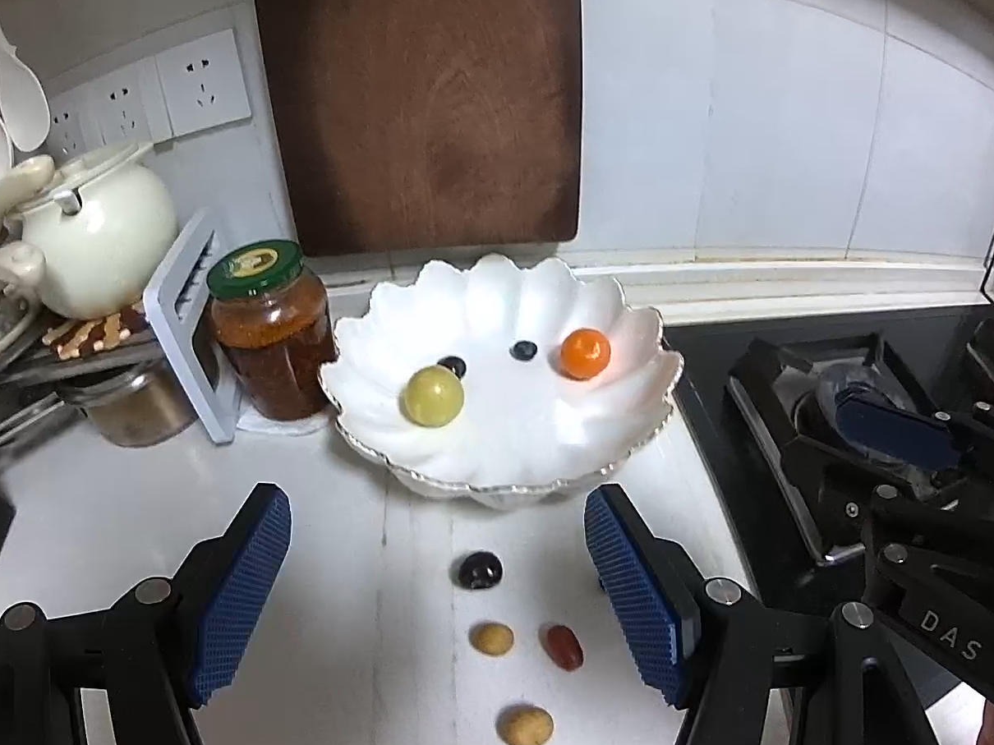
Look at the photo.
the yellow-green fruit at (431,396) grip opening ... 49 millimetres
the green-lidded jar at (271,307) longest dimension ... 155 millimetres
estimated 3D distance, the yellow-green fruit at (431,396) to the small orange at (586,351) ... 138 millimetres
